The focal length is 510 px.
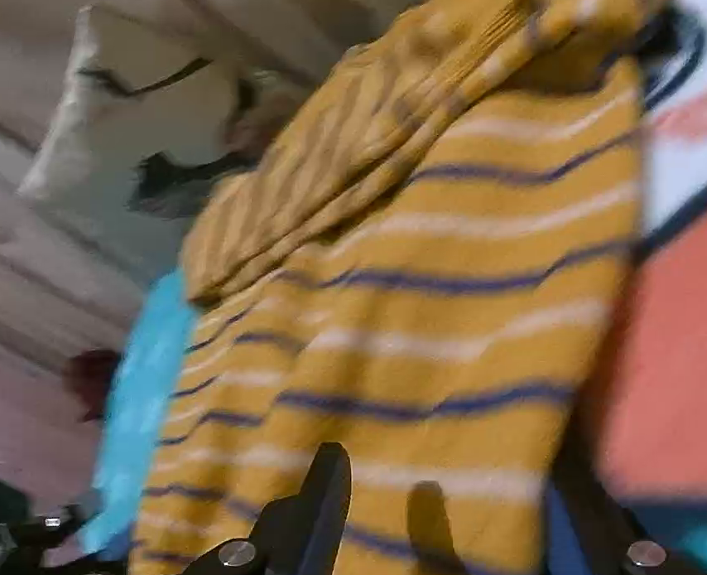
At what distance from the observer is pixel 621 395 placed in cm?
10.3

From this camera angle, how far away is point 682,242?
0.352 feet

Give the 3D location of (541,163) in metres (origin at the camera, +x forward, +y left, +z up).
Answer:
(0.159, -0.061, 0.042)

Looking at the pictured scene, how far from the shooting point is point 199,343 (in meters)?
0.405

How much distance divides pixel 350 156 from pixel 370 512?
187mm

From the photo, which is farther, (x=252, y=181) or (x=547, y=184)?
(x=252, y=181)

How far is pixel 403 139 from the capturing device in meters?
0.228

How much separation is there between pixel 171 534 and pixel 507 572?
205mm

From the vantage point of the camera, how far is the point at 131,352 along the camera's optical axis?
0.732 m

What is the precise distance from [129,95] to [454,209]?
16.40 inches

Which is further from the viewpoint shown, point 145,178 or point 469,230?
point 145,178

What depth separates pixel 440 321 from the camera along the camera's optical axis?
154 mm

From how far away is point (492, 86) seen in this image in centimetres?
17.7

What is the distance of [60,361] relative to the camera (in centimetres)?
165.8

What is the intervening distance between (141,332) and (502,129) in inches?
27.23

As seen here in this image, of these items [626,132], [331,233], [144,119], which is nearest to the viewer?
[626,132]

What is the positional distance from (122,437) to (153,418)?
0.489 ft

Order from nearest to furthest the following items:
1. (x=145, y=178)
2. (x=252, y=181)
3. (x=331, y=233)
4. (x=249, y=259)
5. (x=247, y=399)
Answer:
(x=247, y=399) < (x=331, y=233) < (x=249, y=259) < (x=252, y=181) < (x=145, y=178)

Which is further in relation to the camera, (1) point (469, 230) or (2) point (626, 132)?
(1) point (469, 230)

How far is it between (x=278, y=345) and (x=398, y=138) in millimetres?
111

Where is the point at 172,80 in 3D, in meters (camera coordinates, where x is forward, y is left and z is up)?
(0.451, 0.183, 0.201)

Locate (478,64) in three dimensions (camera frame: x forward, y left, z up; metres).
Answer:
(0.183, -0.046, 0.088)

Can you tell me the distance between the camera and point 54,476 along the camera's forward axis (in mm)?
1569
